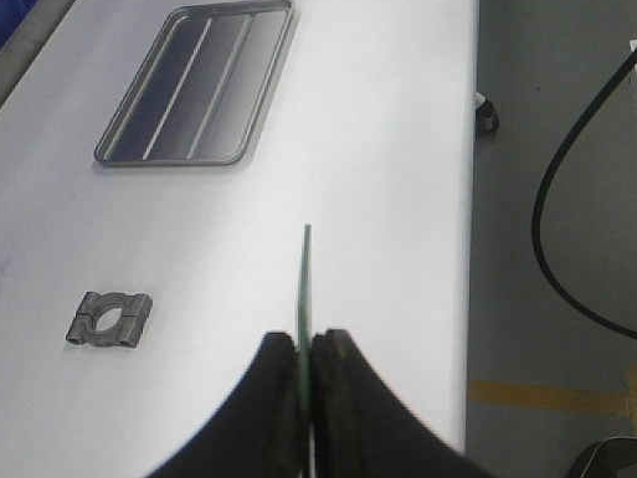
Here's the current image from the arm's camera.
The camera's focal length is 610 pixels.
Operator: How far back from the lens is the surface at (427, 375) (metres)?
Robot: 0.367
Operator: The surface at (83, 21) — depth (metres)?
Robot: 0.701
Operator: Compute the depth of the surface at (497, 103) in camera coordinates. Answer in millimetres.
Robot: 1501
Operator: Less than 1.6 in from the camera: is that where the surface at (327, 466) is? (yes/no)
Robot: No.
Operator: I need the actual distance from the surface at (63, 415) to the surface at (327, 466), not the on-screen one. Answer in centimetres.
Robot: 35.5
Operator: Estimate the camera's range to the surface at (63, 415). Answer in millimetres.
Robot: 399
